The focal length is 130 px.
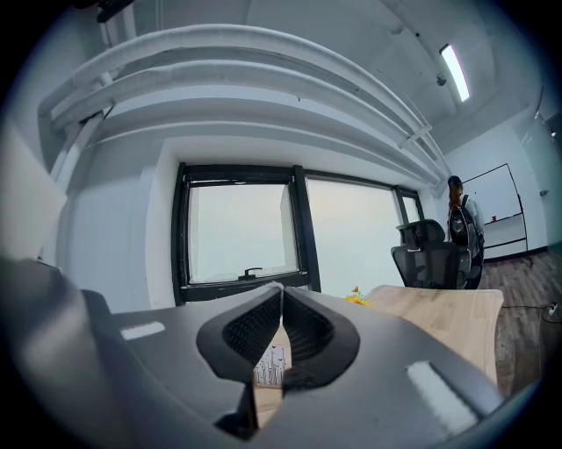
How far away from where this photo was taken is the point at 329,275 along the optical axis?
1.005 meters

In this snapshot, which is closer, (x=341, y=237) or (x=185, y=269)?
(x=185, y=269)

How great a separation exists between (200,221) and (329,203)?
107.7 cm

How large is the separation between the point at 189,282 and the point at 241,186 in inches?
30.70

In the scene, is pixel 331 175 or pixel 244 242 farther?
pixel 331 175

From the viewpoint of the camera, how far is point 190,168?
0.833 m

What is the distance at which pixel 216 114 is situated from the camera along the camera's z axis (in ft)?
2.257

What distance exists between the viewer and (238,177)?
3.024 feet

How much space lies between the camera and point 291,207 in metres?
1.053

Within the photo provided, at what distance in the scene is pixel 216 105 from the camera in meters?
0.639

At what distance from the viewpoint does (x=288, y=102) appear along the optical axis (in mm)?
689

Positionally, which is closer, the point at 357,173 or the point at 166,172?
the point at 166,172

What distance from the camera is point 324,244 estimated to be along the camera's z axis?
1059mm

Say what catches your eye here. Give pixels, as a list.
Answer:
- person [461, 224]

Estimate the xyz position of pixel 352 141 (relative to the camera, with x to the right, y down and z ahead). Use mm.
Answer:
(644, -753, 1052)

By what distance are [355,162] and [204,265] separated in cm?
148.4

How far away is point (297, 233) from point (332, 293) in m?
0.580

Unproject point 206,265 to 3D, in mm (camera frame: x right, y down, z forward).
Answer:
(-525, 298, 804)
